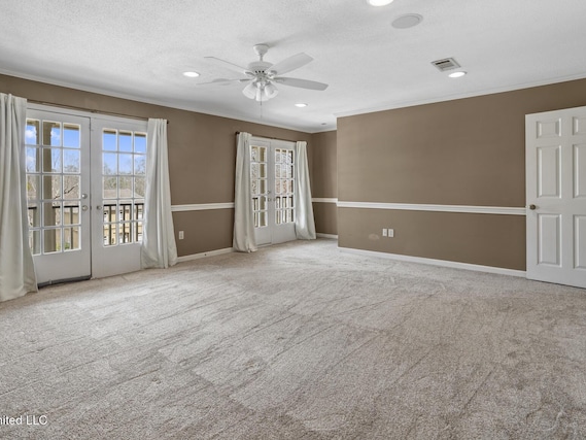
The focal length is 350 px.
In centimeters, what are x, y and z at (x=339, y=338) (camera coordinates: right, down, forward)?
(36, 91, 273)

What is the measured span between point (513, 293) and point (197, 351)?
3.41 meters

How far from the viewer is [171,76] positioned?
13.5 ft

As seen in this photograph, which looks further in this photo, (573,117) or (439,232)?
(439,232)

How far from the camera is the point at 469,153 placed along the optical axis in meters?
4.97

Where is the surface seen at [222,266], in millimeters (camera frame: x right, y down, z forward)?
(-1039, 688, 5211)

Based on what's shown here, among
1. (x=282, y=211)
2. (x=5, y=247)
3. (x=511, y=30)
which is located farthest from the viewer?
(x=282, y=211)

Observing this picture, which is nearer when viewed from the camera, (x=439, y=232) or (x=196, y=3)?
(x=196, y=3)

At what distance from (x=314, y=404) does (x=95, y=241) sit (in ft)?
12.8

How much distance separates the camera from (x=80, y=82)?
4.28m

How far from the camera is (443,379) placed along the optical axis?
84.4 inches

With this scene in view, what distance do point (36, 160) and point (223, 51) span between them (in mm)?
2598

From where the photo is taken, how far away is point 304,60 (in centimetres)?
291

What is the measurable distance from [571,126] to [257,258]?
14.7ft

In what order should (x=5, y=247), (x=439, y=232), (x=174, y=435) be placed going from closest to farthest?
1. (x=174, y=435)
2. (x=5, y=247)
3. (x=439, y=232)

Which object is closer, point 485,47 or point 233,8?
point 233,8

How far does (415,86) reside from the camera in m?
4.63

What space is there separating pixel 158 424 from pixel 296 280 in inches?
110

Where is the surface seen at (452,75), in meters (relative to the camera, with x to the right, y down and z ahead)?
(1.89, -1.71, 4.22)

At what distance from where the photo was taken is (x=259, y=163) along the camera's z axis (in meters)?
7.05

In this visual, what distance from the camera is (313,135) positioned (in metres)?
8.26

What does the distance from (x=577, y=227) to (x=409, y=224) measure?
2.08m

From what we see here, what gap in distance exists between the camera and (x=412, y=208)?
18.3ft
